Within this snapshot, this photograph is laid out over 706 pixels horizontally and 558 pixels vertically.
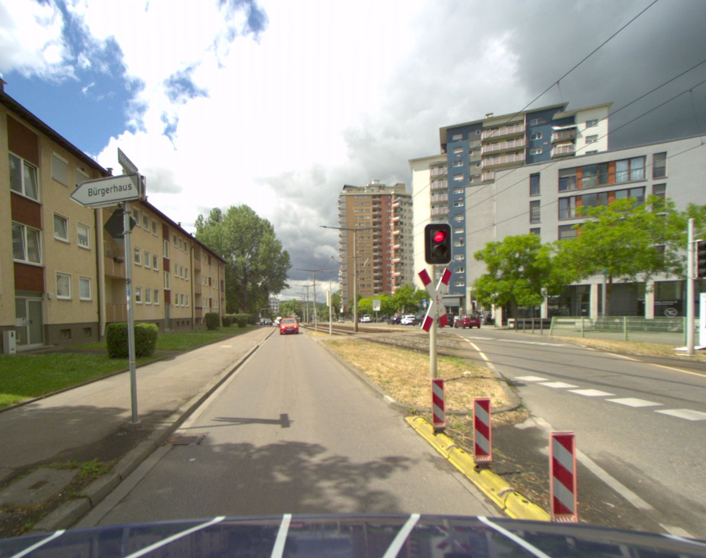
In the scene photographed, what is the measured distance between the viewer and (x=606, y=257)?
984 inches

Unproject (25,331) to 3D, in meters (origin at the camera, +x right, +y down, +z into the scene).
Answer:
(-13.41, 2.04, 13.24)

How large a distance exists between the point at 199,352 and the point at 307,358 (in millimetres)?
5084

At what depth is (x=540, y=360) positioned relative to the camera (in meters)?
13.4

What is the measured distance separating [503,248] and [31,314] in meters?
32.1

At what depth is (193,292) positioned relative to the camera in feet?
126

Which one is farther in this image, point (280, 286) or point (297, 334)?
point (280, 286)

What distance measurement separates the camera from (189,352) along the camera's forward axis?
16.0 meters

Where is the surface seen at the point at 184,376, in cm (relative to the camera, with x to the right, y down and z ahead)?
(-472, 266, 963)

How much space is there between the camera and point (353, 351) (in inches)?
649

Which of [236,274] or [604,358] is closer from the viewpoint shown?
[604,358]

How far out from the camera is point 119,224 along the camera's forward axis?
4.83 metres

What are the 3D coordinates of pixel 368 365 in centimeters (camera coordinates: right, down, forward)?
(38, 264, 1157)

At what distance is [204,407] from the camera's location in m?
6.68

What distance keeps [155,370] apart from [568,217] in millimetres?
42981

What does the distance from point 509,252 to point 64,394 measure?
105 feet

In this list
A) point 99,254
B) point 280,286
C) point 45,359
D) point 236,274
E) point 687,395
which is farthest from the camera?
point 280,286

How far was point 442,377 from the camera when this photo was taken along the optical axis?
9385 millimetres

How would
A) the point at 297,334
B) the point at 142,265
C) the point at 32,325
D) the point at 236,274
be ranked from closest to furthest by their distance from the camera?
the point at 32,325
the point at 142,265
the point at 297,334
the point at 236,274

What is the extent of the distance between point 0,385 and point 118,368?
10.0 feet

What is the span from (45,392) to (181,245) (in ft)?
101

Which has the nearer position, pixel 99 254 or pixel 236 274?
pixel 99 254

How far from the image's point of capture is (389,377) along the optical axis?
31.6ft
